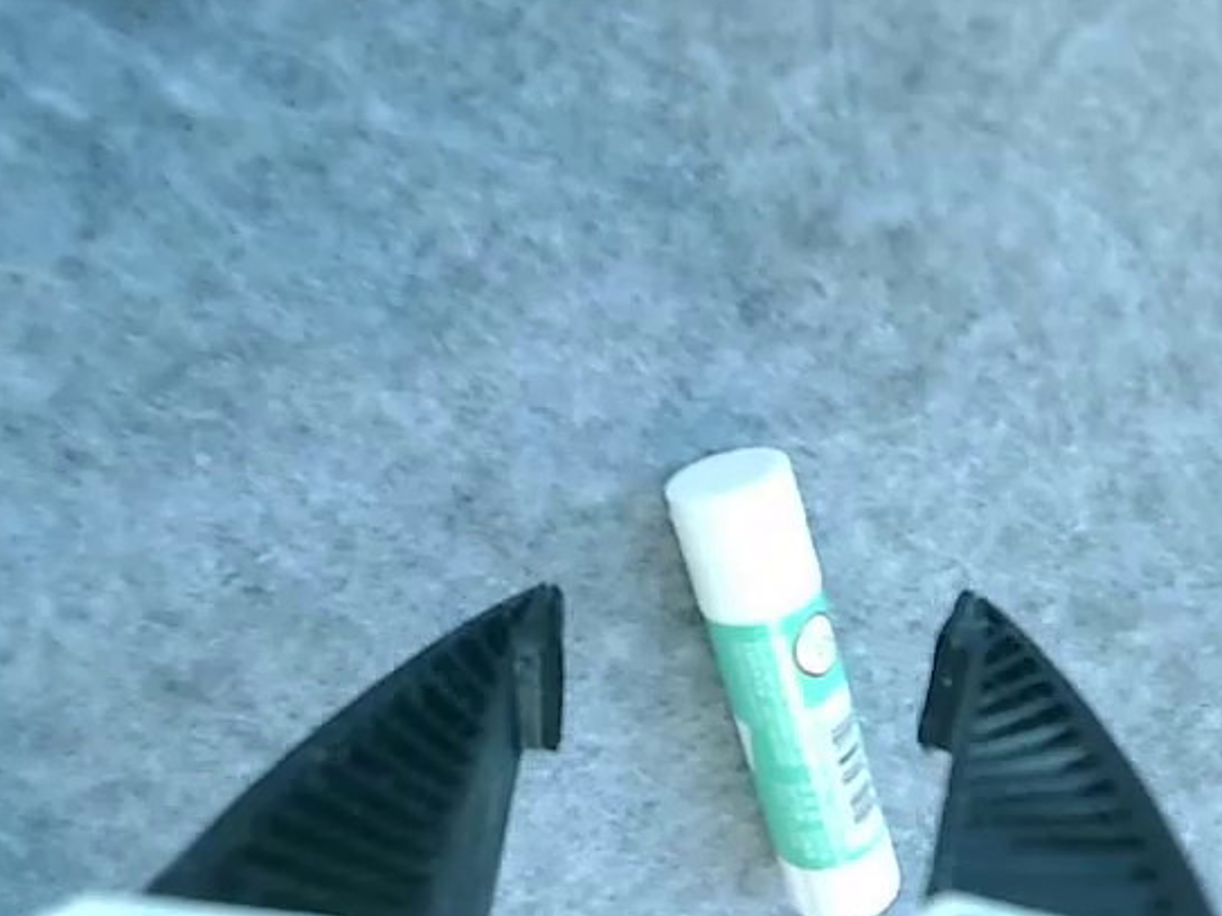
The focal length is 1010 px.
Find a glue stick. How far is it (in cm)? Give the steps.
Location: (779, 692)
Edges: (730, 706), (844, 670)
Size in pixels = sqrt((844 - 730)^2 + (706 - 670)^2) = 120 px
Actual size ≈ 1.9 cm
Distance = focal length * actual size / size in pixels = 1010 * 1.9 / 120 = 16.0 cm
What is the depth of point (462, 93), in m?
0.147
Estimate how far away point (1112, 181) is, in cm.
16.5
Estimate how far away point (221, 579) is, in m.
0.157
